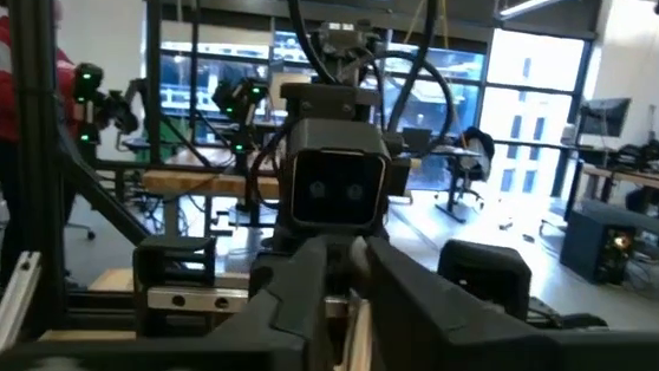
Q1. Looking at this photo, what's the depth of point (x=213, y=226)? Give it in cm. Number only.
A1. 287.3

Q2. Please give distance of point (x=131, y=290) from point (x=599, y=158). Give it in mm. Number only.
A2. 4009

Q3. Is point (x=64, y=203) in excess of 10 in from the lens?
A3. Yes

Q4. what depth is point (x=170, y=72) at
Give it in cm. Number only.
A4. 340.0

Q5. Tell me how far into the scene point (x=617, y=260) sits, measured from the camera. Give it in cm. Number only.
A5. 285.9

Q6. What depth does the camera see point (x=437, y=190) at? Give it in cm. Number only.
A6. 482.8

